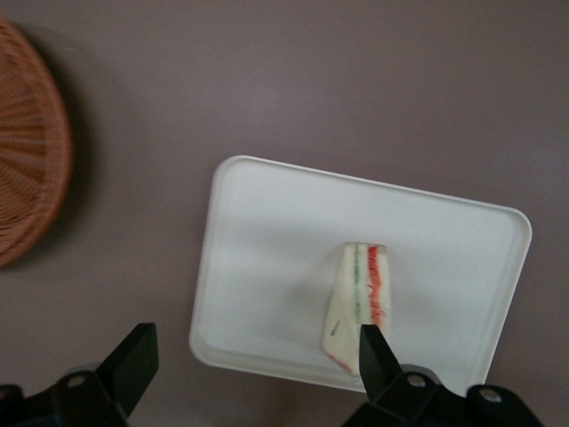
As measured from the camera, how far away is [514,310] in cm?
42.7

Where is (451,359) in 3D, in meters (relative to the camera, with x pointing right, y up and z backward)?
(0.210, -0.181, -0.439)

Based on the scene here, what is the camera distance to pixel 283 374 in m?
0.445

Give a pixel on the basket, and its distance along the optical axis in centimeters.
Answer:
[27,151], 38.6 centimeters

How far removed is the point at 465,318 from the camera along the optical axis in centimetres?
42.9

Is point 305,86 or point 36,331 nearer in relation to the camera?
point 305,86

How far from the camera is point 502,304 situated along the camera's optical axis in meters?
0.425

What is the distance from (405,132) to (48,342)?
515 millimetres

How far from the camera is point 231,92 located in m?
0.388

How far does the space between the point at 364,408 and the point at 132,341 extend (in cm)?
8.9

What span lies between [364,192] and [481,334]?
0.236 meters

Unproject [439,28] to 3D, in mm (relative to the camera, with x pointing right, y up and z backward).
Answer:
(167, 207, -374)

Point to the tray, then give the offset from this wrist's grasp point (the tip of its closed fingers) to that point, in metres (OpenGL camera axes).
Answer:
(268, 230), offset (-0.010, 0.037, -0.250)

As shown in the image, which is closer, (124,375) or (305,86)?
(124,375)

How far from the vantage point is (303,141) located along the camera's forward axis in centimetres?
39.7

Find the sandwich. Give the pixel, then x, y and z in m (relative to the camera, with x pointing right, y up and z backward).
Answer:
(359, 299), at (0.079, -0.088, -0.375)

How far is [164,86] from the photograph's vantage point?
387 mm

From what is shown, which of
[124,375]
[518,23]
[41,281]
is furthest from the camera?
[41,281]

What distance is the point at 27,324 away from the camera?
0.437 metres

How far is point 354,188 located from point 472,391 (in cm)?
31.9
